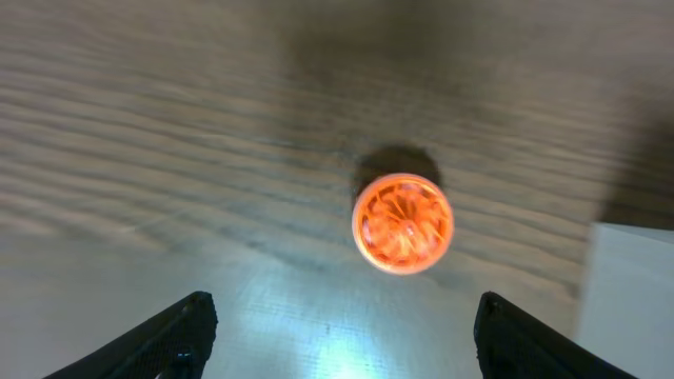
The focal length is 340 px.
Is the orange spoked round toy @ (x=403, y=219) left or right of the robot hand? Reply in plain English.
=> In this image, the orange spoked round toy @ (x=403, y=219) sits on the gripper's right.
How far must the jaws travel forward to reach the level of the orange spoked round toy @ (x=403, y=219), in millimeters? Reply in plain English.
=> Along the gripper's pointing direction, the orange spoked round toy @ (x=403, y=219) lies ahead of the fingertips by 77 mm.
